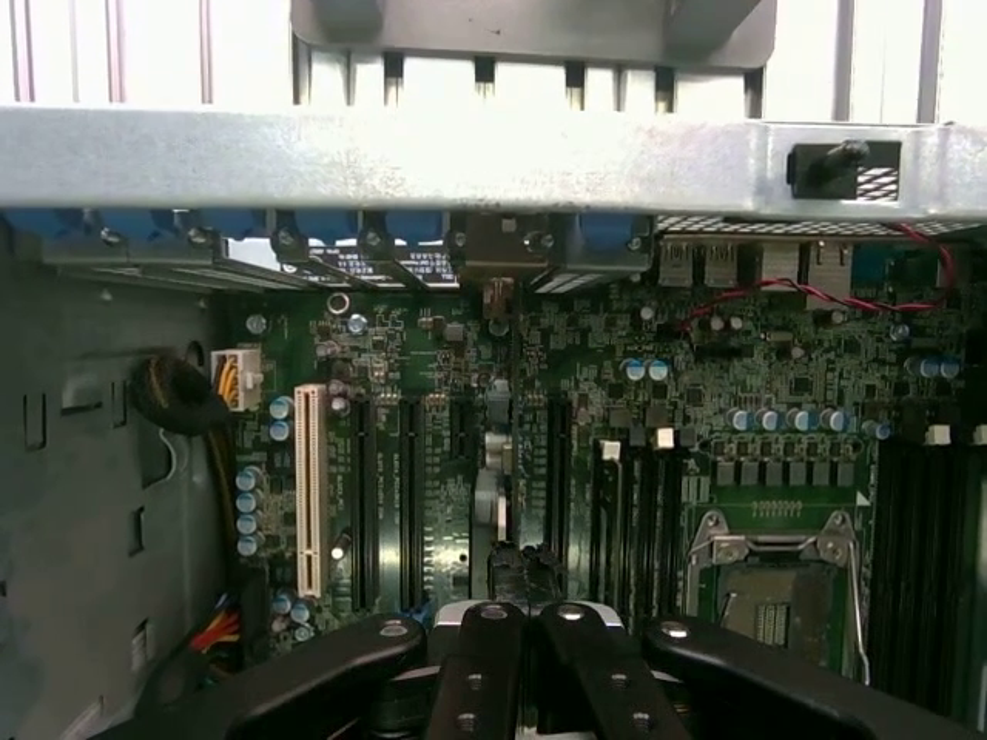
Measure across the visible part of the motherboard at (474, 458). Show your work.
True size ~ 27.4 cm
Endpoints: (238, 457), (880, 461)
Size in the image = sqrt((880 - 238)**2 + (461 - 457)**2) = 642 px
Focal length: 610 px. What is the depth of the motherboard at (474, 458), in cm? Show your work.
Distance from the camera = focal length * true size / size in the image = 610 * 27.4 / 642 = 26.0 cm
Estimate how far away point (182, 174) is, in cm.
9.9
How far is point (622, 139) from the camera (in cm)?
10.0
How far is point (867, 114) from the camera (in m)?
0.270
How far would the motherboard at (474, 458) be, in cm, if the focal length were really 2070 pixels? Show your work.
Distance from the camera = focal length * true size / size in the image = 2070 * 27.4 / 642 = 88.3 cm
